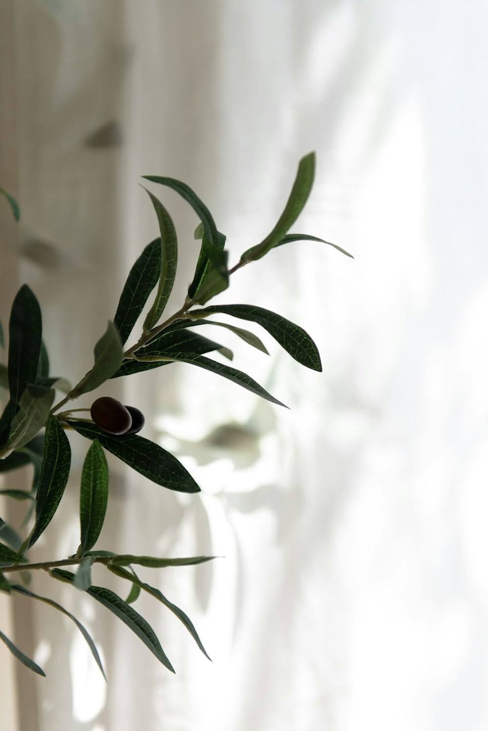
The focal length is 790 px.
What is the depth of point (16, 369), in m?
0.412
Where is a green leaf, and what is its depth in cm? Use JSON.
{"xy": [164, 264], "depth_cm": 38.1}
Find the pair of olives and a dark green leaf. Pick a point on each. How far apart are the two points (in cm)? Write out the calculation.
Pair of olives: at (116, 416), depth ~ 38.2 cm
Dark green leaf: at (226, 374), depth ~ 38.9 cm
Gap across the image ~ 5.7 cm
Depth gap = 38.9 - 38.2 = 0.7 cm
Straight-line distance = sqrt(gap across the image**2 + depth gap**2) = sqrt(5.7**2 + 0.7**2) = 5.7 cm
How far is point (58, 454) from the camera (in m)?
0.397
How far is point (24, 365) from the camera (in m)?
0.412
